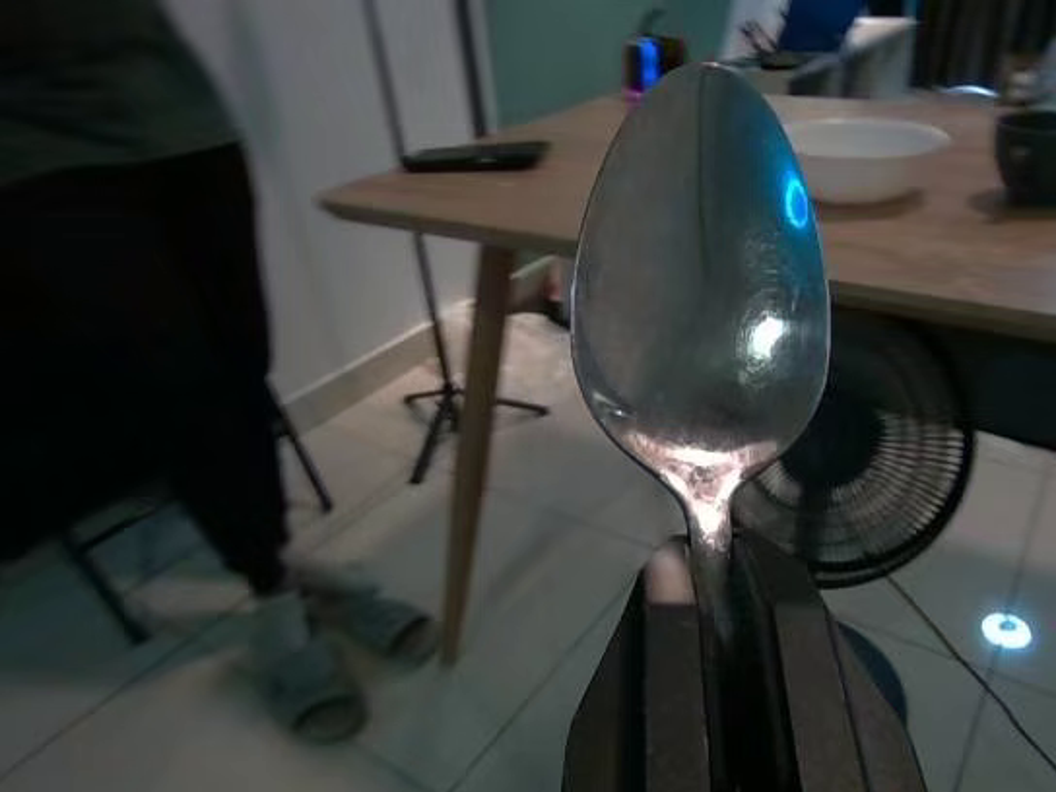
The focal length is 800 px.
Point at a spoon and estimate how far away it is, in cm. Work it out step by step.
Location: (703, 272)
Edge pixels: (581, 389), (824, 389)
Size in pixels = 824 - 581 = 243 px
Real size ~ 3.8 cm
Depth = focal length * real size / size in pixels = 800 * 3.8 / 243 = 12.5 cm
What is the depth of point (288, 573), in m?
1.223
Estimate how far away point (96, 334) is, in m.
0.905
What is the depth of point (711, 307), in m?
0.122
